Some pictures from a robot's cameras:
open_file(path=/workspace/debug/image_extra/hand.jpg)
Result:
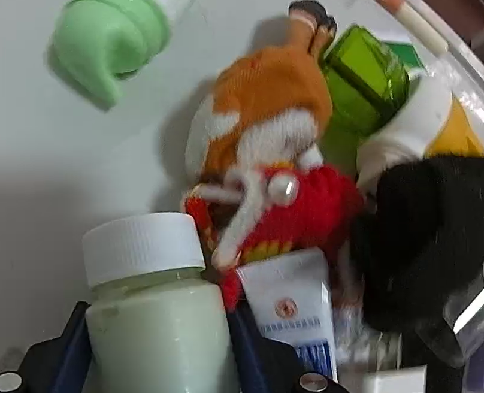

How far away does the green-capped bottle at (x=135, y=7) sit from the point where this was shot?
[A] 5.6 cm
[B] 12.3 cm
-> B
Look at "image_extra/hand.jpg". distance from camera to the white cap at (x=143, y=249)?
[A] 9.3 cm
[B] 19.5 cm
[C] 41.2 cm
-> A
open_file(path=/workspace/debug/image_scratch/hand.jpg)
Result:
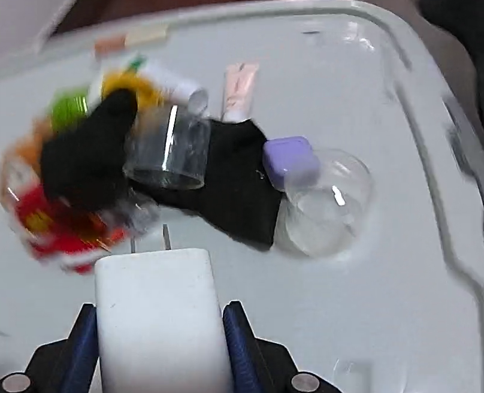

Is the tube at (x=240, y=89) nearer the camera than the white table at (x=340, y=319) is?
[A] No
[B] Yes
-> A
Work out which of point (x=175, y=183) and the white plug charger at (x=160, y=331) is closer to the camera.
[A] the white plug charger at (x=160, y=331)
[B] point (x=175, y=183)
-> A
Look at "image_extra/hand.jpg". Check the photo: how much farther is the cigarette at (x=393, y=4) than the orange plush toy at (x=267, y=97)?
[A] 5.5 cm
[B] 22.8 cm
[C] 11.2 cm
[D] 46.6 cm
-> C
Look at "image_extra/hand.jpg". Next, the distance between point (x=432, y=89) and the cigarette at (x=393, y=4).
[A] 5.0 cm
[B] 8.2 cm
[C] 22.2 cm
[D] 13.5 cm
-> D
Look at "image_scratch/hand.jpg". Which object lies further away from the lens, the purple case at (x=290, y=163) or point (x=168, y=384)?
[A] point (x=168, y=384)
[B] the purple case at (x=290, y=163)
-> B
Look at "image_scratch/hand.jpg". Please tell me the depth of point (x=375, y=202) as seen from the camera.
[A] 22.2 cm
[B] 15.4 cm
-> A
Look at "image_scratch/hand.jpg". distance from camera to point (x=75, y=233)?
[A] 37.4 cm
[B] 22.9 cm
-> B
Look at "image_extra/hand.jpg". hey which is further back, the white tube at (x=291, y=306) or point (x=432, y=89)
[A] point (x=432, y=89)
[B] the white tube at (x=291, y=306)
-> A
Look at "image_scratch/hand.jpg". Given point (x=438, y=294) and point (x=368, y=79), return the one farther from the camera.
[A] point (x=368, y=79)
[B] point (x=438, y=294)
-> A
